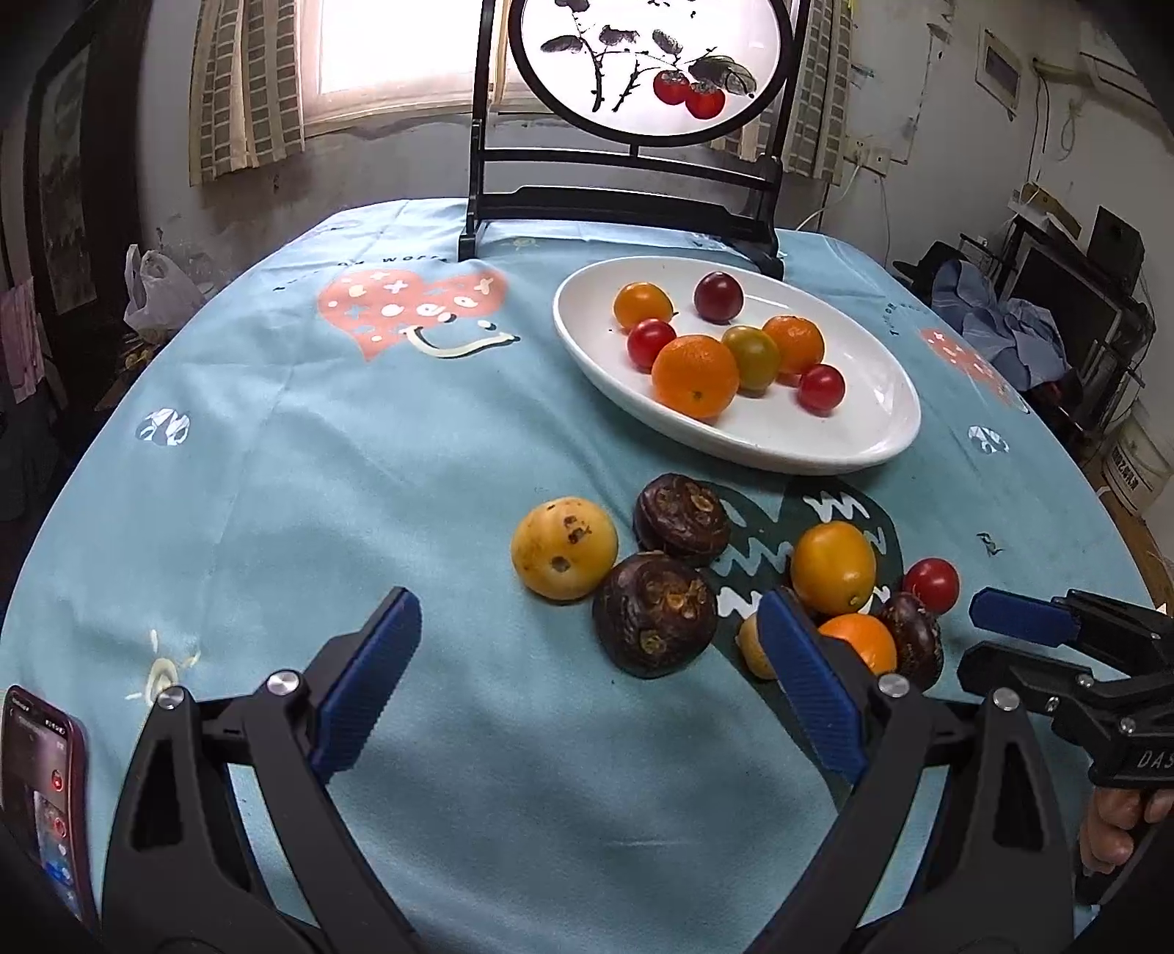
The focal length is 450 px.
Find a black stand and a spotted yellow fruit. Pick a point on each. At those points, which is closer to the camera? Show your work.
Black stand: at (624, 213), depth ≈ 45.7 cm
Spotted yellow fruit: at (563, 549), depth ≈ 15.0 cm
Depths: 15.0 < 45.7
Answer: spotted yellow fruit
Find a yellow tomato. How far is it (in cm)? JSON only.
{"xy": [833, 567], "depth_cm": 15.2}
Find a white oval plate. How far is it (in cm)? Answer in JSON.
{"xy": [734, 450], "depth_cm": 19.4}
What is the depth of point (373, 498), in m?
0.184
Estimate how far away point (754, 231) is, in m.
0.477
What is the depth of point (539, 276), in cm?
36.2
